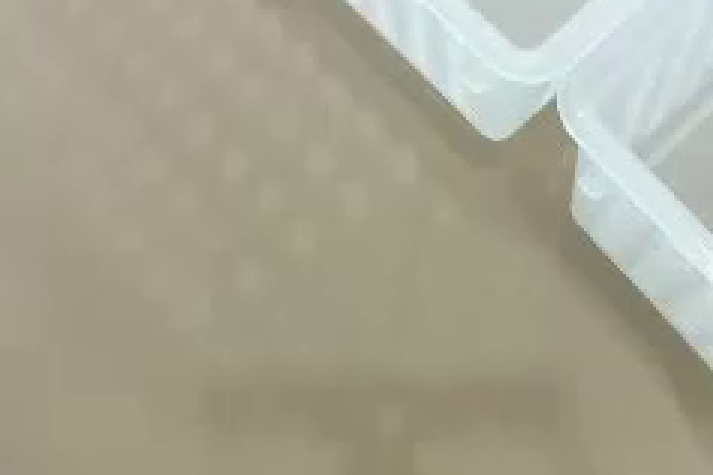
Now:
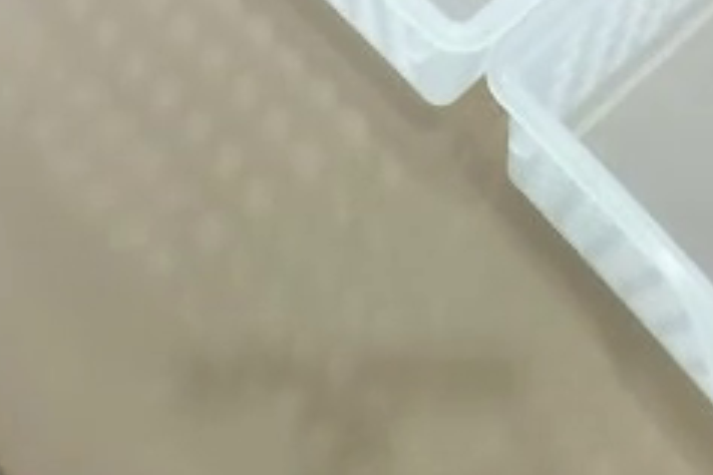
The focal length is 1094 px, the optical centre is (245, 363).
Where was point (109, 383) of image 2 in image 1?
[141, 441]
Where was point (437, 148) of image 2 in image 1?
[493, 186]
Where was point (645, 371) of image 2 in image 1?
out of view
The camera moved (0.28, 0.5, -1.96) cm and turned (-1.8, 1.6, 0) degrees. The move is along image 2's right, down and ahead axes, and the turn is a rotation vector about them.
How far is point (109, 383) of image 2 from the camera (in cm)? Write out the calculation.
In image 1: (141, 441)
Lens distortion: small
With the camera's turn undone = (141, 441) rotated by (1.8, -1.6, 0) degrees = (110, 407)
Disparity in y = 407 - 383 = 24 px
Pixels from centre = 407 - 363 = 44 px
Depth = (focal length * move down - pixels from centre * move ahead) / disparity = (1094 * 0.5 - 44 * (-1.96)) / 24 = (547 - (-86.24)) / 24 = 633.24 / 24 = 26.4 cm
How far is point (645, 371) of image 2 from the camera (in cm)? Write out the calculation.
In image 1: out of view, so can't triangulate
Depth ~ 25.6 cm
